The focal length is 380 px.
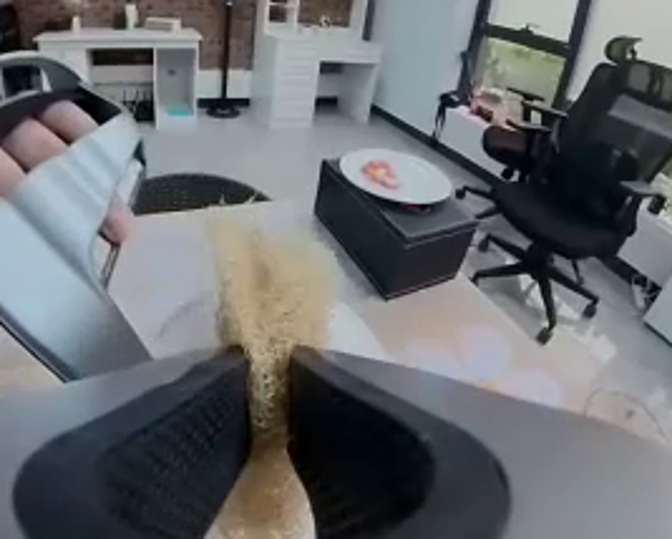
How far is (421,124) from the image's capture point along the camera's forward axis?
313.7cm

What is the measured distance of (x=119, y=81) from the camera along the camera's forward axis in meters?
2.475

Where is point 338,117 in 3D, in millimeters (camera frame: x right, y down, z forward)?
(50, -1441, 3445)

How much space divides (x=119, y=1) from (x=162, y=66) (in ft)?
2.162

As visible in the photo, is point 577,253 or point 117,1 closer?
point 577,253

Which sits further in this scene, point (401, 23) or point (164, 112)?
point (401, 23)

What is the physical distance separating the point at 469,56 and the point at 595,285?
6.563 feet

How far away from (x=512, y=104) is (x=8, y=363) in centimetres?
310.6

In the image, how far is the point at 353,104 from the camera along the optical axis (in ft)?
11.589

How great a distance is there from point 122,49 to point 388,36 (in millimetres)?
2420

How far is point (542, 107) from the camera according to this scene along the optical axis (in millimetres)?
1763

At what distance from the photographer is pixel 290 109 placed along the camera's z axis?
2.967 meters

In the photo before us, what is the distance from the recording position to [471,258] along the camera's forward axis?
1975mm

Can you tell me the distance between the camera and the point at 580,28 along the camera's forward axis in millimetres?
2003

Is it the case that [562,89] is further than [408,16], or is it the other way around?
[408,16]

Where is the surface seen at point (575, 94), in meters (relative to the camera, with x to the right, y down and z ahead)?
(1.672, -1.078, 2.235)

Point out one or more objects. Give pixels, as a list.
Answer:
- scrubber [265, 293]

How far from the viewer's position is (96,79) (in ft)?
7.778
